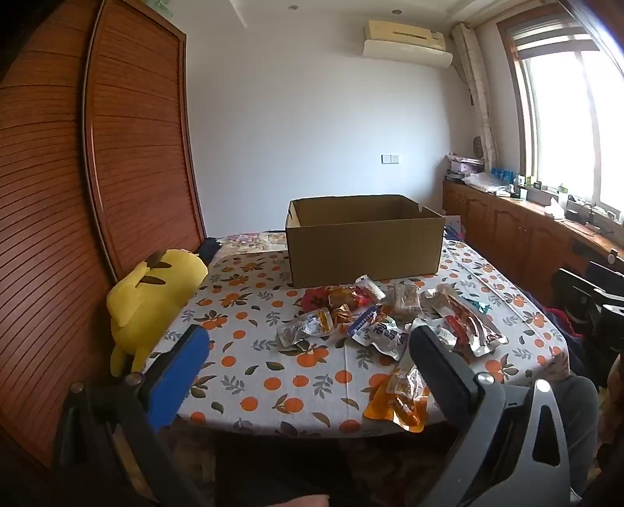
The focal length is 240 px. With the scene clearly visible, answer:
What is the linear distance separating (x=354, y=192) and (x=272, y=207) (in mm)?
795

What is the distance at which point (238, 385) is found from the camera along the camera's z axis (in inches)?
10.22

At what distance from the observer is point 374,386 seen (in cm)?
24.7

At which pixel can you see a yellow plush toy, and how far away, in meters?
[152,300], 0.547 meters

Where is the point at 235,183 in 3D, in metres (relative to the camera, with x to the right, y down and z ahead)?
(-0.717, -0.719, 2.140)

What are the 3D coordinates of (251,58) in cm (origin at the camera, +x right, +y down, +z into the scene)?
(-54.5, -186.6, 160.1)

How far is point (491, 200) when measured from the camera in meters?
1.413

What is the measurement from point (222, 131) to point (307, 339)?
2.209 metres

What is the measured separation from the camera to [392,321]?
330 mm

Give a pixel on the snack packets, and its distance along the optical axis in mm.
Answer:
[374,324], 325 mm

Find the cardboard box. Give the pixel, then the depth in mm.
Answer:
(363, 250), 428 mm

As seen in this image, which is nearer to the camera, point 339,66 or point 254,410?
point 254,410

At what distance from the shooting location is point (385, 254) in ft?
1.425

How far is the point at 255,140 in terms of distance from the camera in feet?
6.457

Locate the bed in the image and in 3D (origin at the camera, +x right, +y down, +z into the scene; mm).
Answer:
(273, 386), at (-44, 155, 258)

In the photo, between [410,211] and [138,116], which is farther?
[138,116]

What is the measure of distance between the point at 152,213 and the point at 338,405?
38.15 inches

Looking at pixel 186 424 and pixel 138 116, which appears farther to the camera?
pixel 138 116

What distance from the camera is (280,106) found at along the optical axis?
6.031 ft

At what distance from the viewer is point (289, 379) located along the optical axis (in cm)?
26.8

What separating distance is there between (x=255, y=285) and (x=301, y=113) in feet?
6.372
